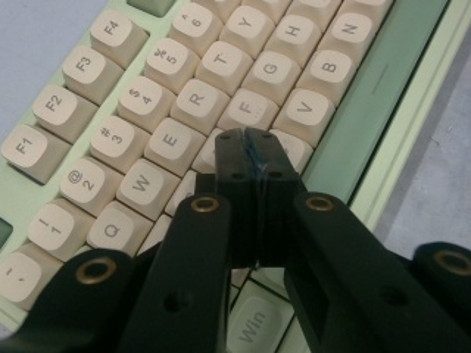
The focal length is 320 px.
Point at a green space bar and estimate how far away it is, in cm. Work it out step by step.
Position in the image: (337, 163)
Edge pixels: (352, 82), (395, 104)
Size in the image = sqrt((395 - 352)**2 + (104 - 82)**2) = 48 px
True size ~ 1.7 cm
Depth = focal length * true size / size in the image = 320 * 1.7 / 48 = 11.3 cm
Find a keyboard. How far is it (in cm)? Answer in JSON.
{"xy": [314, 69], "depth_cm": 11.8}
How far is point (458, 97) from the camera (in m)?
0.14
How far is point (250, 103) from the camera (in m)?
0.12
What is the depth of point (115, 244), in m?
0.11
